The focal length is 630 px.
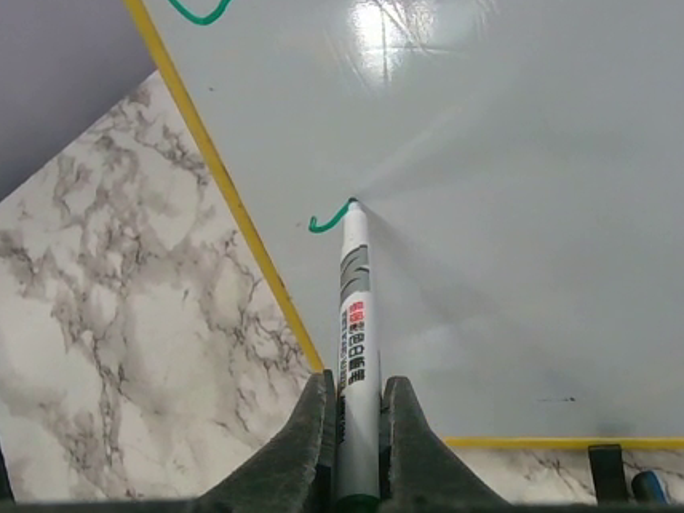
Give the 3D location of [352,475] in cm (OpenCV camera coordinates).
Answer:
(0.2, 3.9, 10.9)

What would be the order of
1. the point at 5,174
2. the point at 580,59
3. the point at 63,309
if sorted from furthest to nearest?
1. the point at 5,174
2. the point at 63,309
3. the point at 580,59

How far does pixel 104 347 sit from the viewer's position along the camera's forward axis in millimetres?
448

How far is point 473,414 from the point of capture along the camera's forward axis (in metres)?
0.266

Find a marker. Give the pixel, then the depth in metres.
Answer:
[358,323], 0.156 metres

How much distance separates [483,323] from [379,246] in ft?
0.163

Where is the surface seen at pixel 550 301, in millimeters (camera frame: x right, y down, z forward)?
(75, 16, 220)

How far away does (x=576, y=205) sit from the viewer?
0.642 ft

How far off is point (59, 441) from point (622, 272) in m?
0.373

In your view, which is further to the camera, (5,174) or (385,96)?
(5,174)

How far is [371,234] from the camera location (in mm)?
228

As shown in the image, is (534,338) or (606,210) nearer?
(606,210)

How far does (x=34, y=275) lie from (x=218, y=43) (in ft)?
1.295

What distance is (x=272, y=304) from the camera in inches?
15.80

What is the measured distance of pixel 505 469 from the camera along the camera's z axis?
284 mm

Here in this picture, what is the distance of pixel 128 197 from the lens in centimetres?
52.8

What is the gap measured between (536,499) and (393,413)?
19.0 centimetres

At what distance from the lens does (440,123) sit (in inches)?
7.70

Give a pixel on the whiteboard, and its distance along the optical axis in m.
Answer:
[600,162], 0.185 m
